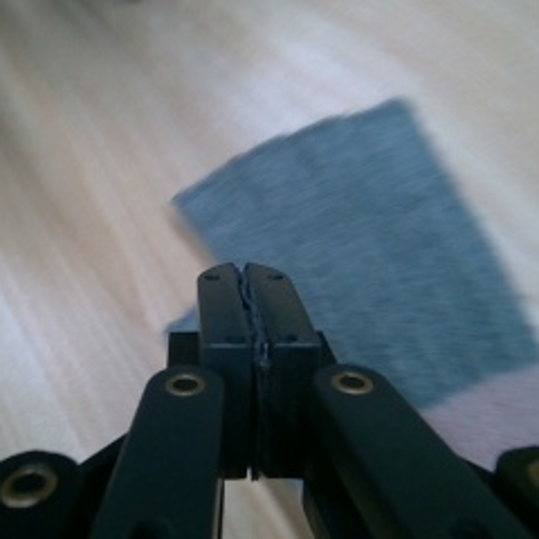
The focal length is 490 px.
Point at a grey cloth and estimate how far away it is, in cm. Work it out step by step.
Location: (333, 207)
Edges: (281, 137), (436, 402)
Span in the image = √((436 − 281)² + (402 − 137)²) = 307 px
True span ≈ 10.3 cm
Depth = focal length × true span ÷ span in the image = 490 × 10.3 ÷ 307 = 16.4 cm
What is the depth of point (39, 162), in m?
0.194
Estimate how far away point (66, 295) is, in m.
0.175
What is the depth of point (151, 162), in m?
0.187
